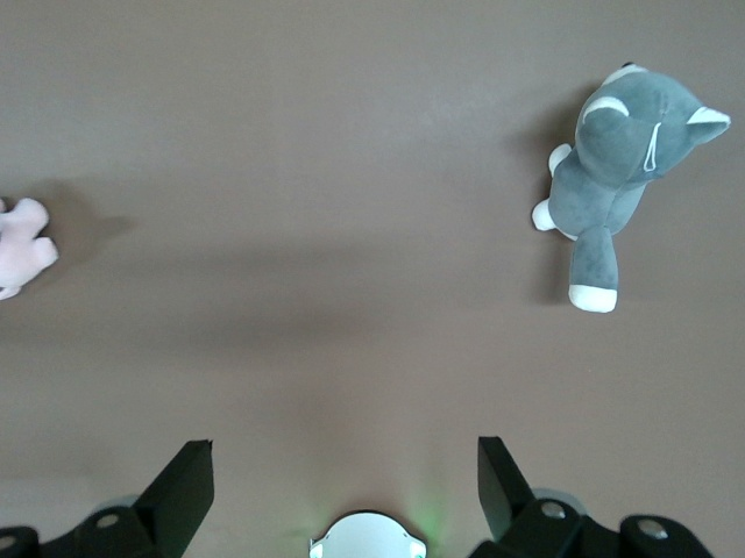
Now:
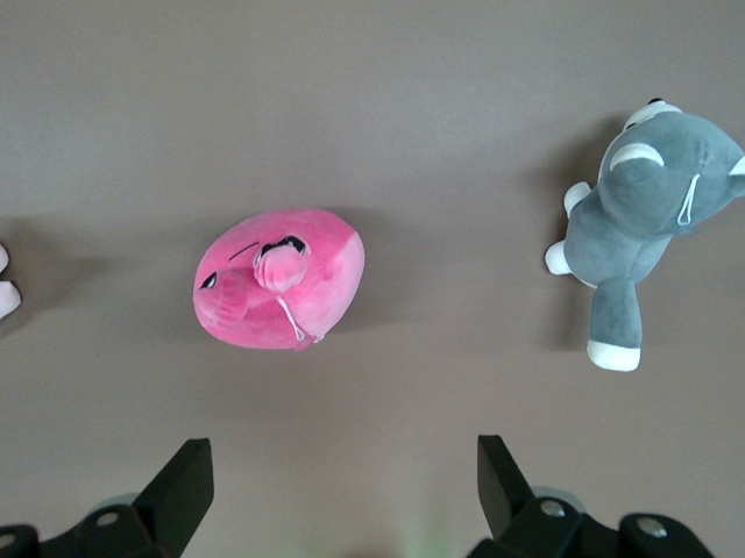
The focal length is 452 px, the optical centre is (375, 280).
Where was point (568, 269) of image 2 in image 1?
[553, 224]
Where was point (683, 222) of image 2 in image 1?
[649, 168]
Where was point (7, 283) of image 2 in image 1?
[47, 239]
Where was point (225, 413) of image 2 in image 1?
[238, 362]
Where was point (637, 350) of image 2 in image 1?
[613, 291]
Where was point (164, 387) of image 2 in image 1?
[184, 338]
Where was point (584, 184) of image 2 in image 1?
[566, 145]
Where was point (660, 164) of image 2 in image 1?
[625, 114]
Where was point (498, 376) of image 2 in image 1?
[491, 328]
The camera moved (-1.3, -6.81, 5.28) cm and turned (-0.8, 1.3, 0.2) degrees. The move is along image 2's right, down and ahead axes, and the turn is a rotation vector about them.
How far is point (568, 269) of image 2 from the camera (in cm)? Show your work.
Match in image 1: (553, 224)
Lens distortion: small
Without the rotation = (553, 224) rotated by (0.8, -1.3, -0.2) degrees = (541, 217)
Shift in y = 217 - 269 = -52 px
Pixels from centre = 217 - 280 = -63 px
Depth = (focal length × move down - pixels from centre × move ahead) / shift = (452 × (-6.81) - (-63) × 5.28) / (-52) = (-3078.12 - (-332.64)) / (-52) = -2745.48 / (-52) = 52.8 cm
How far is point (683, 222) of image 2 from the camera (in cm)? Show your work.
Match in image 1: (649, 168)
Lens distortion: small
Without the rotation = (649, 168) rotated by (0.8, -1.3, -0.2) degrees = (636, 162)
Shift in y = 162 - 222 = -60 px
Pixels from centre = 162 - 280 = -118 px
Depth = (focal length × move down - pixels from centre × move ahead) / shift = (452 × (-6.81) - (-118) × 5.28) / (-60) = (-3078.12 - (-623.04)) / (-60) = -2455.08 / (-60) = 40.9 cm
